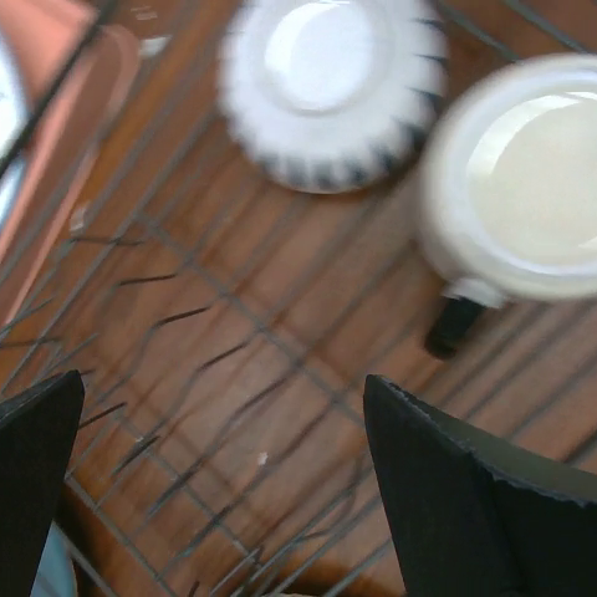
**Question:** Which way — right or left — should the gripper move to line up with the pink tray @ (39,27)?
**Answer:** left

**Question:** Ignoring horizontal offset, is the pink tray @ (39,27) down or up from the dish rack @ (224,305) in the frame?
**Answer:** up

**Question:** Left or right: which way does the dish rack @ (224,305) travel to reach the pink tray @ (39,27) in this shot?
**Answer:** left

